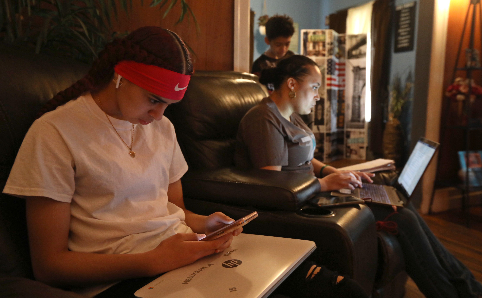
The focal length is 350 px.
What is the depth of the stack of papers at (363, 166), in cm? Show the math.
Edges: (337, 169), (394, 161)
Physical size ≈ 29.7 cm
Apparent size = √((394 - 337)² + (169 - 161)²) = 58 px
Distance from the camera = focal length · physical size / apparent size = 350 · 29.7 / 58 = 179.2 cm
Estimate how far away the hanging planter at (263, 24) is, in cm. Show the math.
Edges: (266, 14), (261, 34)
Physical size ≈ 27.8 cm
Apparent size = √((266 - 261)² + (34 - 14)²) = 21 px
Distance from the camera = focal length · physical size / apparent size = 350 · 27.8 / 21 = 463.3 cm
